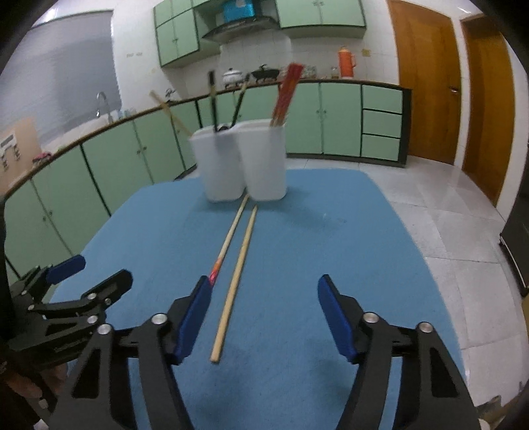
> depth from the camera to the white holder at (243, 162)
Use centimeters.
Around 30.2 cm
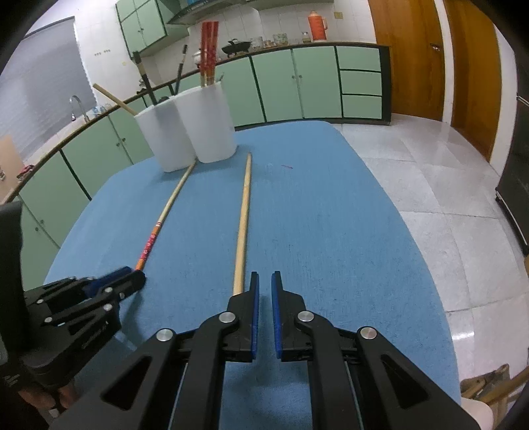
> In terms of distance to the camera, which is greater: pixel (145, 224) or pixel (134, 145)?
Pixel (134, 145)
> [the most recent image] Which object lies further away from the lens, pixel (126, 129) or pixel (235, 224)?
Pixel (126, 129)
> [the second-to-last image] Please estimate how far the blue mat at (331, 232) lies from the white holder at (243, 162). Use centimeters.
Around 16.6 cm
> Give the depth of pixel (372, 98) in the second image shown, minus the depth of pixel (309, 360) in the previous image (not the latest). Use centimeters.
119.6 cm
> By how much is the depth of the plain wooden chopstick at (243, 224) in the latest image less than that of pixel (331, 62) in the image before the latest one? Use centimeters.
138.6 cm
